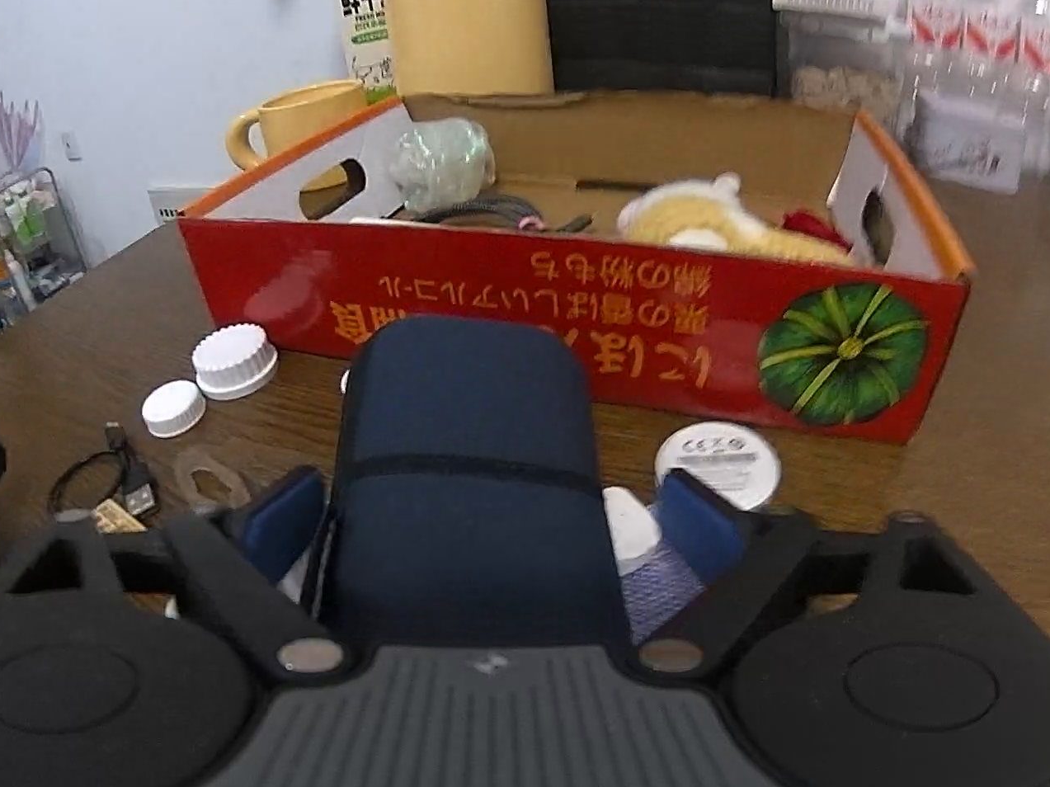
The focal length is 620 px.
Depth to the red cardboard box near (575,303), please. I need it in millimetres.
205 mm

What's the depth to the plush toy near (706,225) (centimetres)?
21 cm

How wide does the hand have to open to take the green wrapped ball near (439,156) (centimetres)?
7 cm

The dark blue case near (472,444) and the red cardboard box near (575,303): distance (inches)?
4 in

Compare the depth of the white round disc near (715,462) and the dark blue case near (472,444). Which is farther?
the white round disc

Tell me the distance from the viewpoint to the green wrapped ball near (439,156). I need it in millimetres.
371 mm

